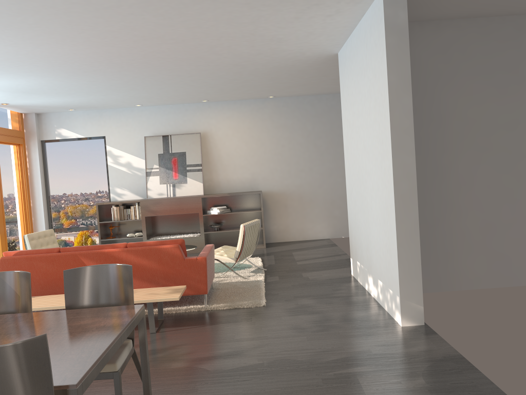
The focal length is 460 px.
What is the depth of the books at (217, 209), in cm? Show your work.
Edge pixels: (210, 209), (227, 208)
Real size ≈ 35.8 cm
Apparent size = √((227 − 210)² + (209 − 208)²) = 17 px
Distance = focal length × real size ÷ apparent size = 460 × 35.8 ÷ 17 = 968.7 cm
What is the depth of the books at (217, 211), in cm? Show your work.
Edge pixels: (207, 211), (231, 211)
Real size ≈ 49.3 cm
Apparent size = 231 − 207 = 24 px
Distance = focal length × real size ÷ apparent size = 460 × 49.3 ÷ 24 = 944.9 cm
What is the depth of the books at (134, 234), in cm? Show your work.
Edge pixels: (126, 235), (142, 234)
Real size ≈ 34.2 cm
Apparent size = √((142 − 126)² + (235 − 234)²) = 16 px
Distance = focal length × real size ÷ apparent size = 460 × 34.2 ÷ 16 = 983.3 cm
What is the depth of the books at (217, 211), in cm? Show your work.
Edge pixels: (207, 211), (231, 211)
Real size ≈ 49.7 cm
Apparent size = 231 − 207 = 24 px
Distance = focal length × real size ÷ apparent size = 460 × 49.7 ÷ 24 = 952.6 cm
